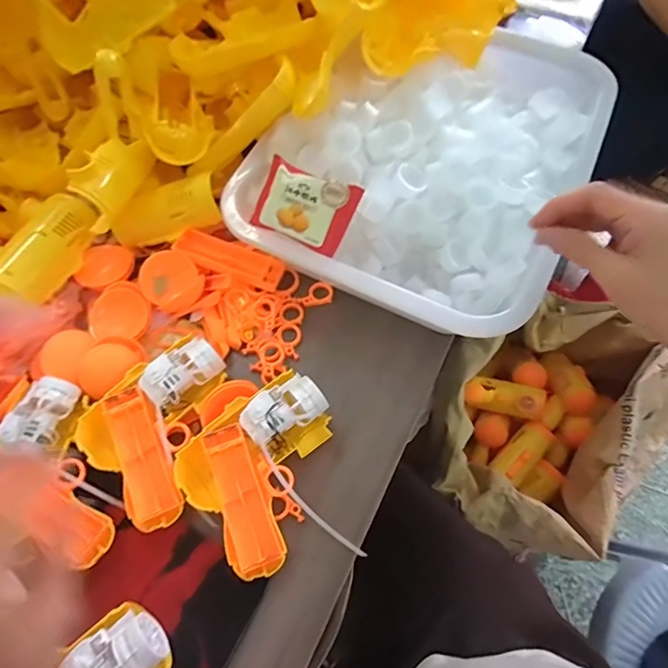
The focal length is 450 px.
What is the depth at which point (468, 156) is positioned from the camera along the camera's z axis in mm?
411

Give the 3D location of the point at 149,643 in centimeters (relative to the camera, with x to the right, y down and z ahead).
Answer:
(-12.5, 21.0, 30.5)

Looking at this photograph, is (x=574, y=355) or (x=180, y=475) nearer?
(x=180, y=475)

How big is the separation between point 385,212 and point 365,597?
434 millimetres

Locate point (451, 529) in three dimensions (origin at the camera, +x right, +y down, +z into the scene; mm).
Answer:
(140, 232, 536)

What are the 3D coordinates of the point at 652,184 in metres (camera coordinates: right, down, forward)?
(0.593, -0.279, 0.836)

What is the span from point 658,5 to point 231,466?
773 millimetres

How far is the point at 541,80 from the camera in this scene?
49.1 cm

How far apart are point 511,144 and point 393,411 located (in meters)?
0.282

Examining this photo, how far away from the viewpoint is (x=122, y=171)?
0.427m

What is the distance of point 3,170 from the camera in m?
0.458

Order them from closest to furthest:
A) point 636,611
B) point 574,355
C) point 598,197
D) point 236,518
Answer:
point 598,197 → point 236,518 → point 636,611 → point 574,355

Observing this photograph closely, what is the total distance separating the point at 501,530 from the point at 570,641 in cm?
23.3

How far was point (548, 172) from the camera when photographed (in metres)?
0.423

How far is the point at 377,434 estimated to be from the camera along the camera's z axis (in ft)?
1.346

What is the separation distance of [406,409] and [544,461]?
51.6 cm

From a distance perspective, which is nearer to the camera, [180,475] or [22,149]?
[180,475]

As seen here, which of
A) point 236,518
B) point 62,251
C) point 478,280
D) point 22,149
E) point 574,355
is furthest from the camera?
point 574,355

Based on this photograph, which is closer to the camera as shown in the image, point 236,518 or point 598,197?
point 598,197

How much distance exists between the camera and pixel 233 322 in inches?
17.28

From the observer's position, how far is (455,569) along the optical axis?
50.5 cm

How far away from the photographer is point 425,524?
1.746ft

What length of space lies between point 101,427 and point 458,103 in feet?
1.477
